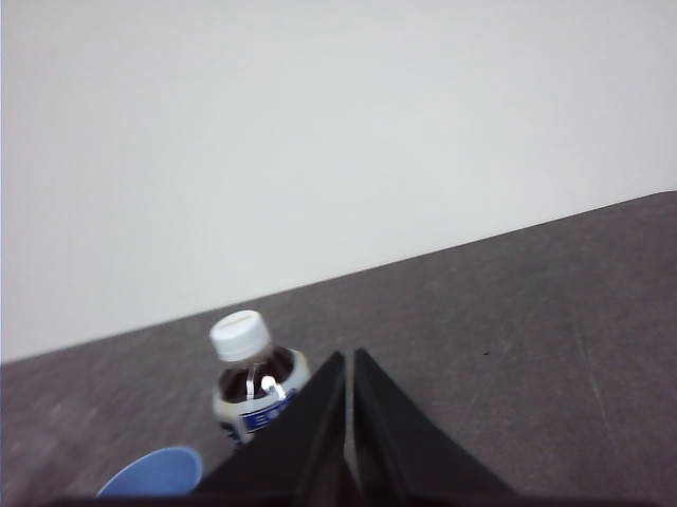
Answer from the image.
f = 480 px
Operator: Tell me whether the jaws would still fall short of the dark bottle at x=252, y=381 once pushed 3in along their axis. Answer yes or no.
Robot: Yes
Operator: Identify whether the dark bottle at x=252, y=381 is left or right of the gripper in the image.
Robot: That's left.
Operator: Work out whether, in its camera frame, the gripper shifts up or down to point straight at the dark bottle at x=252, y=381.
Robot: Down from the camera's view.
